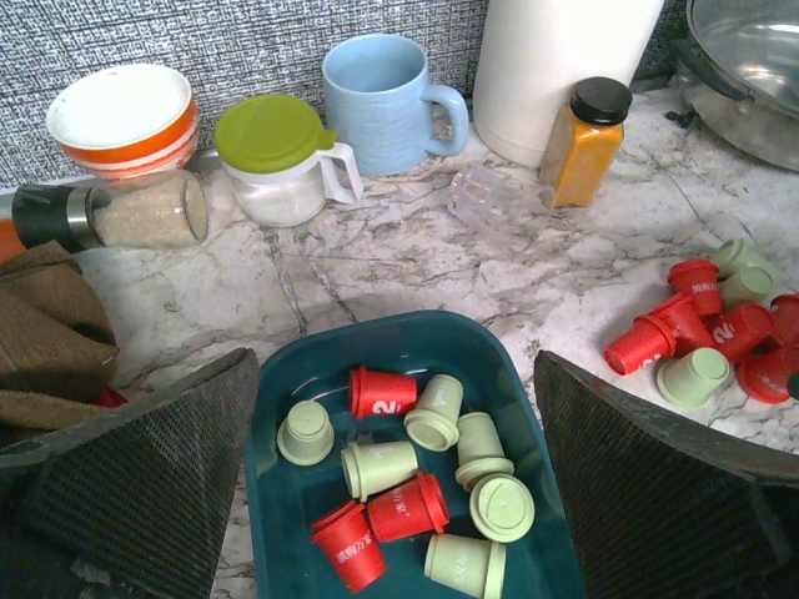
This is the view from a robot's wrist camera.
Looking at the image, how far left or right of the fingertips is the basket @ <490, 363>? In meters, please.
My estimate is 0.064 meters to the right.
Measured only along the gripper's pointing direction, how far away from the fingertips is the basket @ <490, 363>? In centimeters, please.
8.5 centimeters or so.
